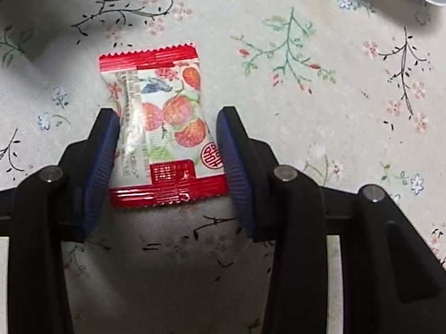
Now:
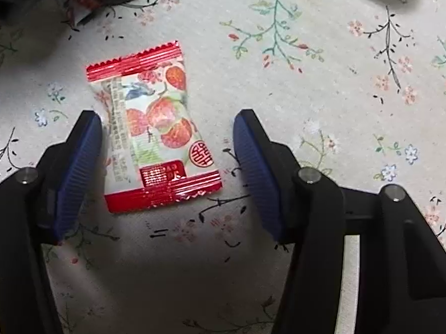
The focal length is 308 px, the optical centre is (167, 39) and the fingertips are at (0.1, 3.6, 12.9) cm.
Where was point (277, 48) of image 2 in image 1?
[288, 66]
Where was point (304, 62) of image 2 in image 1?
[315, 82]
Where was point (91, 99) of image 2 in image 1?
[96, 106]
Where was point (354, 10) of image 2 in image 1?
[370, 30]
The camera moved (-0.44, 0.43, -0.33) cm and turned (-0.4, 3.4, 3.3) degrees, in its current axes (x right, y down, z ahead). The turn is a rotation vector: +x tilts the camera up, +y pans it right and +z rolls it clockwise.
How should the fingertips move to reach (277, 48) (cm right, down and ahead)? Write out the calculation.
Same point in image 1: (288, 66)
Lens distortion: small
Corrected for the turn = (288, 66) rotated by (0.4, -3.4, -3.3) degrees = (269, 57)
Parallax in y = 57 - 48 = 9 px, too small to triangulate
Estimated depth ~ 14.0 cm
Right of the camera ~ 5.3 cm
Down from the camera ~ 0.4 cm
Offset = (right, down, depth) - fingertips = (5.3, 0.4, 14.0) - (0.1, 3.6, 12.9) = (5.2, -3.2, 1.1) cm
Is that point where the fingertips would close? no
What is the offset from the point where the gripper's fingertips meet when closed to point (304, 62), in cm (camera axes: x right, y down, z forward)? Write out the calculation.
Same point in image 1: (315, 82)
Lens distortion: too large to triangulate
Estimated depth ~ 13.5 cm
Right of the camera ~ 6.5 cm
Down from the camera ~ 1.1 cm
Offset = (right, down, depth) - fingertips = (6.5, 1.1, 13.5) - (0.1, 3.6, 12.9) = (6.4, -2.5, 0.6) cm
Is that point where the fingertips would close? no
